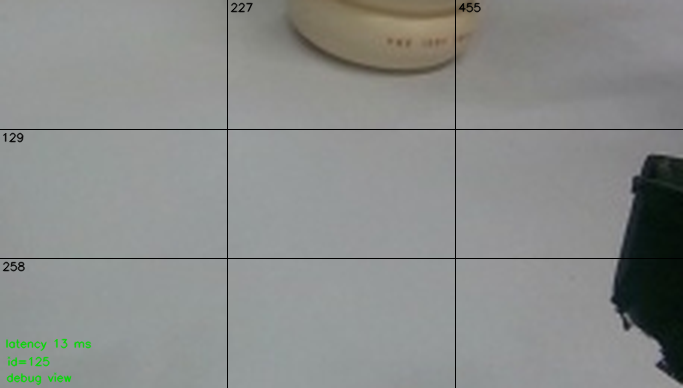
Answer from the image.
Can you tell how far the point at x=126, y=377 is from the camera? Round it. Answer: about 18 cm
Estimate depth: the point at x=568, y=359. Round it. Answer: about 22 cm
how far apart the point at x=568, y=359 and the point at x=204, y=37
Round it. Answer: about 23 cm
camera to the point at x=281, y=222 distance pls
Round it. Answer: about 24 cm
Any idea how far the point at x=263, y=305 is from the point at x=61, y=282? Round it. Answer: about 7 cm
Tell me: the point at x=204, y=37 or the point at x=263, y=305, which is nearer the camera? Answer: the point at x=263, y=305
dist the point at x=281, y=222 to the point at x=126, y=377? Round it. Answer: about 8 cm
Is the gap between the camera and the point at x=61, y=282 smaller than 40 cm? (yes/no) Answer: yes
